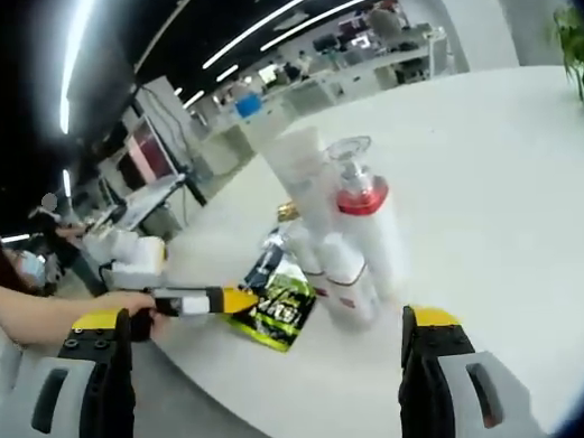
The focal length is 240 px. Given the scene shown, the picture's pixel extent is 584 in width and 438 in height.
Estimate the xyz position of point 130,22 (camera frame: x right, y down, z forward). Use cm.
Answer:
(-197.7, -251.0, 168.6)

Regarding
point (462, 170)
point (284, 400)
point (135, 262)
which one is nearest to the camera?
point (284, 400)

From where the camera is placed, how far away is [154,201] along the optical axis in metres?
0.669

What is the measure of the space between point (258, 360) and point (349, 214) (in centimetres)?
19.6

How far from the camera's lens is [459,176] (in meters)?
0.313

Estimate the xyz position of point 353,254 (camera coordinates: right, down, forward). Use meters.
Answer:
(0.047, 0.027, 0.176)

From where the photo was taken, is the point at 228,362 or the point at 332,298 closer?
the point at 332,298

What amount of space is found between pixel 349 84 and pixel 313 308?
2378 millimetres

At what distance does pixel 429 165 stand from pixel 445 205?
120 mm

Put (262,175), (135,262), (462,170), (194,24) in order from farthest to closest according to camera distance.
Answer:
1. (194,24)
2. (262,175)
3. (462,170)
4. (135,262)

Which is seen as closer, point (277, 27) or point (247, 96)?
point (247, 96)

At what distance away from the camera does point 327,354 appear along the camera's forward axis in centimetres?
21.4

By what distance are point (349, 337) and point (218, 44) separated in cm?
510.8

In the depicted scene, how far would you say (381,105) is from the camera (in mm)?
768

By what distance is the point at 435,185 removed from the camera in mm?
329

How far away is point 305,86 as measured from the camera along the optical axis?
1870mm

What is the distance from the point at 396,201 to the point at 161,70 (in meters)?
5.012

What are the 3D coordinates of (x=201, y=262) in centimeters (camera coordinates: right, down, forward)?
(-19.6, 9.8, 48.5)

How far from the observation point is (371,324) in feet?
0.723

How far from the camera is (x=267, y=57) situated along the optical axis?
411.8 cm

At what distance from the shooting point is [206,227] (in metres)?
0.622

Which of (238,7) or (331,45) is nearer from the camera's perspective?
(238,7)

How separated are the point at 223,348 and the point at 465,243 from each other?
0.330 metres
